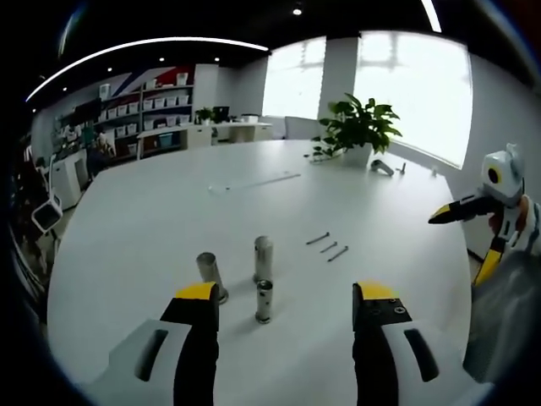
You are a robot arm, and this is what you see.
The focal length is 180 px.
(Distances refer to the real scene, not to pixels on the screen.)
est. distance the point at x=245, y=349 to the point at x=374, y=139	2.8 feet.
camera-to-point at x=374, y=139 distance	2.3 feet.
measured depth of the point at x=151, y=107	10.2 feet.
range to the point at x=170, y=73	10.2 feet.
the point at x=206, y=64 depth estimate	12.0 feet.
